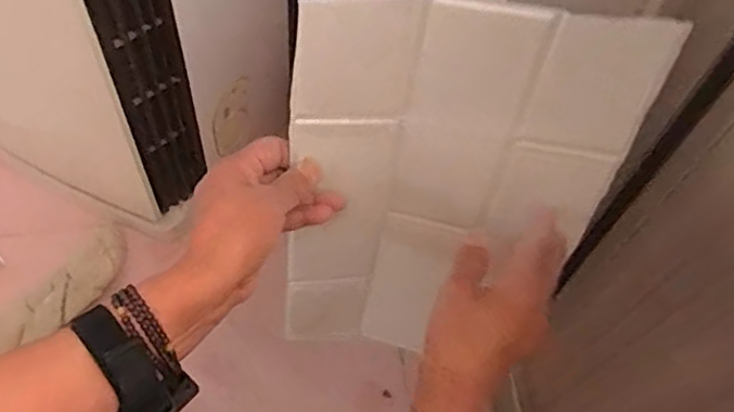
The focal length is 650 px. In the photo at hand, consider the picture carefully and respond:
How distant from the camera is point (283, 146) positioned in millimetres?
464

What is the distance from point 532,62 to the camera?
1.312ft

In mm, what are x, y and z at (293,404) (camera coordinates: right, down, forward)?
(-92, 246, 810)

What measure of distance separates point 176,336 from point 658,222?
0.347m

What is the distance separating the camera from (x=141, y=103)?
703 millimetres

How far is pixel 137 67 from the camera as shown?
666 millimetres

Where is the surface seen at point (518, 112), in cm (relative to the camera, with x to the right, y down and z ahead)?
(10.1, -6.3, 43.0)

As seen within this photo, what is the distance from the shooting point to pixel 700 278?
1.441 ft

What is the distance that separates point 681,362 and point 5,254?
0.831 meters

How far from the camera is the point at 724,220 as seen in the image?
408 millimetres

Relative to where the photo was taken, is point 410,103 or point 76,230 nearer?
point 410,103

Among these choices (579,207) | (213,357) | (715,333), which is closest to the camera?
(715,333)

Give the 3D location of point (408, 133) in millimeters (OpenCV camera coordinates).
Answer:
(29, -51, 455)

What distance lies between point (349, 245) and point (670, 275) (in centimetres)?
25.1

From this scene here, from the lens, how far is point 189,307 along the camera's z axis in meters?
0.387

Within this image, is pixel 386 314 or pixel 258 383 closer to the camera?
pixel 386 314

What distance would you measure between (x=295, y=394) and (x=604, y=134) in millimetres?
536

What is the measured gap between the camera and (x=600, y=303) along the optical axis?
583 mm

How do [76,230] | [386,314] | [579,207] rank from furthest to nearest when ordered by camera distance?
[76,230] → [386,314] → [579,207]

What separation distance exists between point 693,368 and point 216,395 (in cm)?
55.5

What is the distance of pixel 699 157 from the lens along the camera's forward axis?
423 mm

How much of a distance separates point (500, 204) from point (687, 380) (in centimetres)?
17.6

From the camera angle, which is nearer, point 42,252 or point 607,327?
point 607,327
